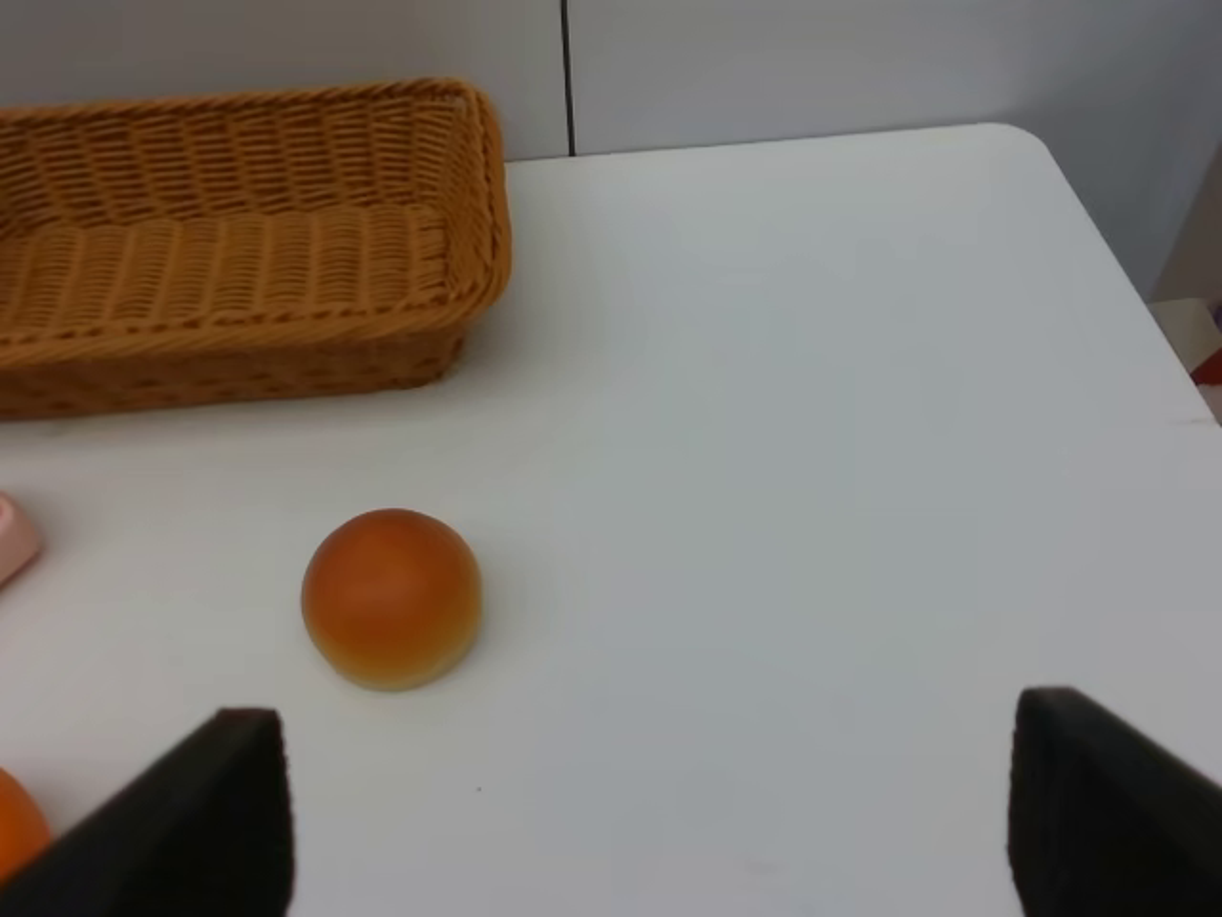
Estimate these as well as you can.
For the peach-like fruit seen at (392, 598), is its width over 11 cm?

no

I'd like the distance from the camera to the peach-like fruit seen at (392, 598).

~41.1 cm

